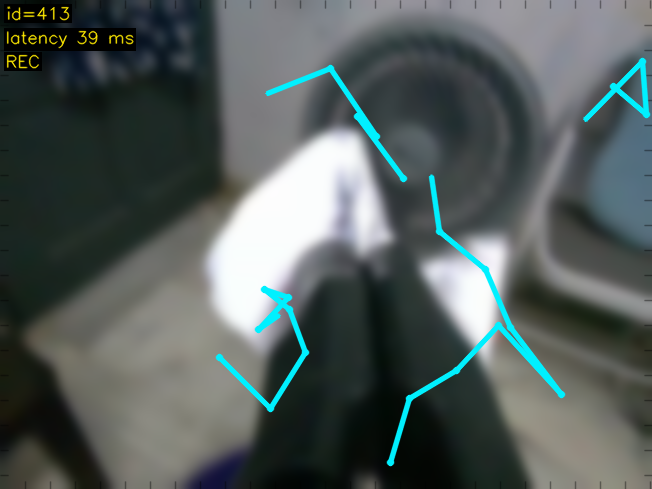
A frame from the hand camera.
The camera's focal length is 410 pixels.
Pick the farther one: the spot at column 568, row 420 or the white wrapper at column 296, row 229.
the spot at column 568, row 420

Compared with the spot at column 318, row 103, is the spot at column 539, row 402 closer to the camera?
no

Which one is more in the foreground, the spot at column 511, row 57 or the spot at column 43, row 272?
the spot at column 511, row 57

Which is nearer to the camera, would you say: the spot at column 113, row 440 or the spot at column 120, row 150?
the spot at column 113, row 440

